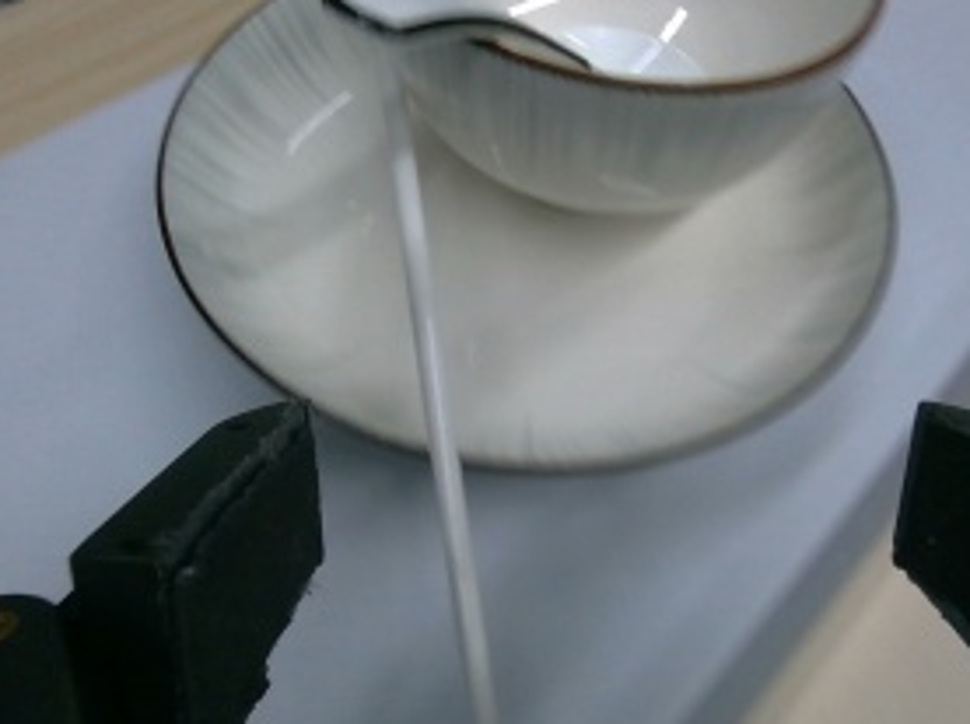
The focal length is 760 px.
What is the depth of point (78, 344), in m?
0.19
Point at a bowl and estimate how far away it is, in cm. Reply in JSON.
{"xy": [719, 54], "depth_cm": 20.6}
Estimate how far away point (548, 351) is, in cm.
19.3
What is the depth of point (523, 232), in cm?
20.9
